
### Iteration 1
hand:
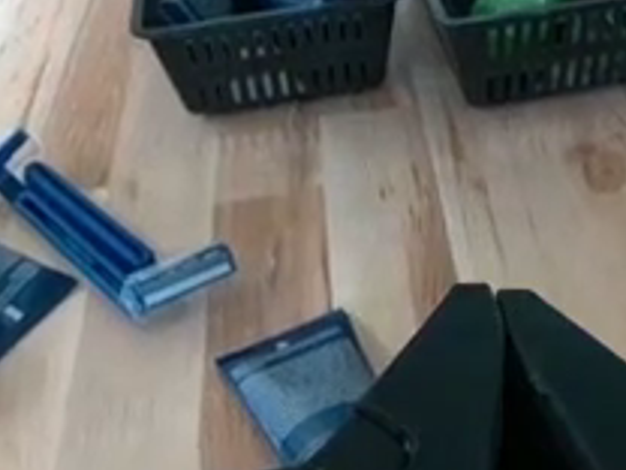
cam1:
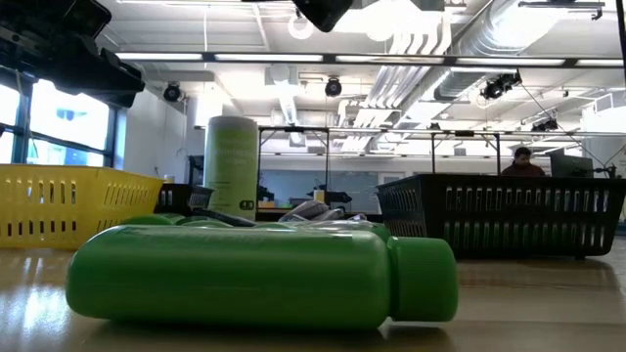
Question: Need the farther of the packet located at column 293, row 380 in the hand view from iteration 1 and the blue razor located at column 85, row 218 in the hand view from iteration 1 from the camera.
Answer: the blue razor


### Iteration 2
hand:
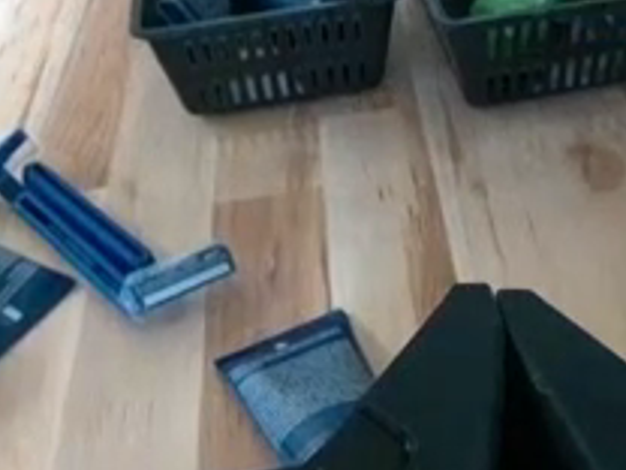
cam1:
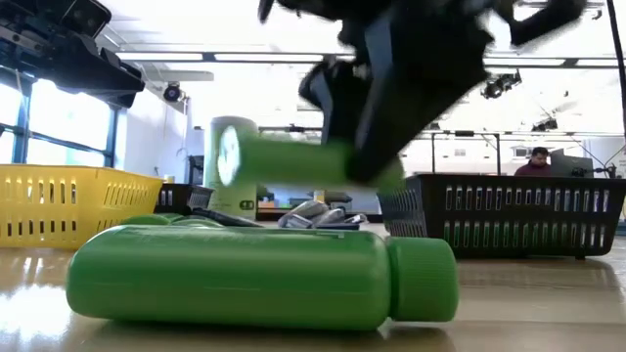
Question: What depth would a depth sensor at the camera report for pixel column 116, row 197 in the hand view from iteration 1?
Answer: 40.1 cm

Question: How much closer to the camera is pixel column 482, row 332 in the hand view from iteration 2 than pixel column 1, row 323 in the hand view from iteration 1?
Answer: 25.8 cm

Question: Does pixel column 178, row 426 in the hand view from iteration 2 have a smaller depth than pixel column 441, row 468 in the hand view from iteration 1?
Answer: no

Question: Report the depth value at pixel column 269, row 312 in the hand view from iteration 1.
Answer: 34.2 cm

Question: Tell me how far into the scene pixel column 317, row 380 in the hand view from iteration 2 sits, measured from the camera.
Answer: 29.6 cm

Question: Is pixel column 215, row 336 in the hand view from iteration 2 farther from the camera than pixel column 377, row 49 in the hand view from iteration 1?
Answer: no

